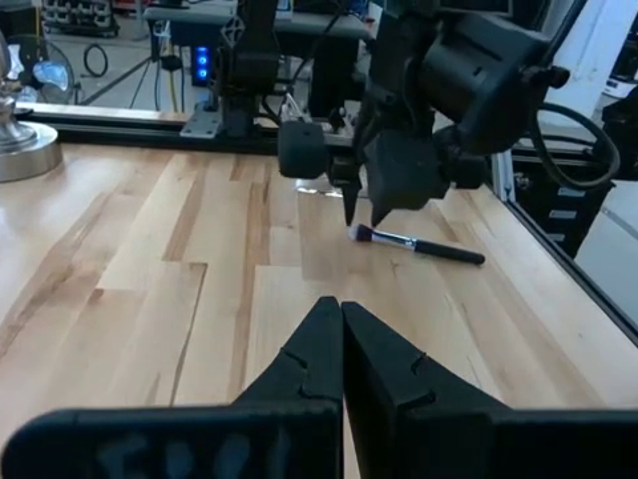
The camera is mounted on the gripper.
Which is at less depth: the point at (x=633, y=104) or the point at (x=560, y=136)?
point at (x=633, y=104)

What is the depth value of the point at (x=573, y=358)? Measure in mm.
340

How much greater is the camera distance to the point at (x=43, y=60) than to the point at (x=485, y=310)? Measure in mm.
2444

Tell me how far into the scene the point at (x=469, y=290) sits, measured from the camera. Measure in mm.
404

